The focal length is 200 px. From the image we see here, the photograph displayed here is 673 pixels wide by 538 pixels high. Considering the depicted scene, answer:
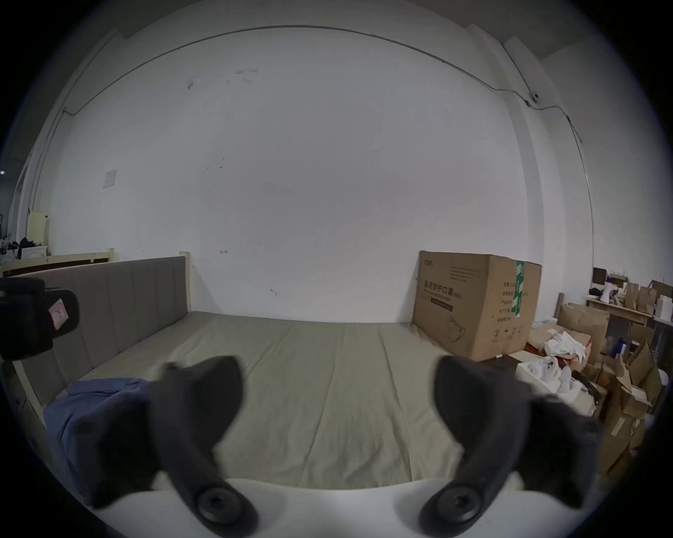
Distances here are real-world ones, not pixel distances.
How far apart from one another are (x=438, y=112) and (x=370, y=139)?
0.727 m

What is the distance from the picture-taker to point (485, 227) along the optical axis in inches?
50.00

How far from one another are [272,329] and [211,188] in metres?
0.951

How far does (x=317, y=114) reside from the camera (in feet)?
3.486

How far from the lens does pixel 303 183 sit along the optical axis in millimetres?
1108

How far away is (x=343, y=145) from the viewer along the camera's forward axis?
1106mm

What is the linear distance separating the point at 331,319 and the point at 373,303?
286 mm

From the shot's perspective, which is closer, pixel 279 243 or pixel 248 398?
pixel 248 398

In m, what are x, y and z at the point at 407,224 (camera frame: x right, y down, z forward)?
(0.452, -0.289, 1.204)

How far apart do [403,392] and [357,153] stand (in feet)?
4.180

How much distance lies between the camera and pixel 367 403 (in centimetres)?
49.9

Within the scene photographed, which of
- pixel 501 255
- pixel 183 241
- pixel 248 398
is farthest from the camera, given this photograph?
pixel 501 255

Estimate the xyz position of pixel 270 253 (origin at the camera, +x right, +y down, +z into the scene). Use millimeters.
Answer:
(-390, -94, 1128)

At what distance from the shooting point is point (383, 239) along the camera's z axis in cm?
119.9

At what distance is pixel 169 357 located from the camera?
537mm

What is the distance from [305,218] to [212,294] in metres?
0.760

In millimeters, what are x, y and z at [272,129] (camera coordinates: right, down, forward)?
(-414, -906, 1044)

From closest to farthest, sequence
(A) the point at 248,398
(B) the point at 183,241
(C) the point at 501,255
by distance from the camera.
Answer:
(A) the point at 248,398
(B) the point at 183,241
(C) the point at 501,255

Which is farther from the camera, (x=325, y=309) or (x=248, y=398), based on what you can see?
(x=325, y=309)

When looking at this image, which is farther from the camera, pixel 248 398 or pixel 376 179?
pixel 376 179

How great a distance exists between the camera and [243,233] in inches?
43.19

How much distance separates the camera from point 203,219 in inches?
41.48

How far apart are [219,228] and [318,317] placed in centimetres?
82.7
